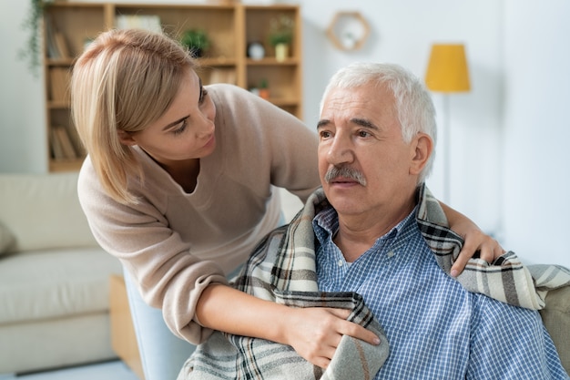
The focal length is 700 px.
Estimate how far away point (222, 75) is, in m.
5.21
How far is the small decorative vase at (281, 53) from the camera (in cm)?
529.3
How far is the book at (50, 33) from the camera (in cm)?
489.5
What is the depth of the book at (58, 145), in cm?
495.3
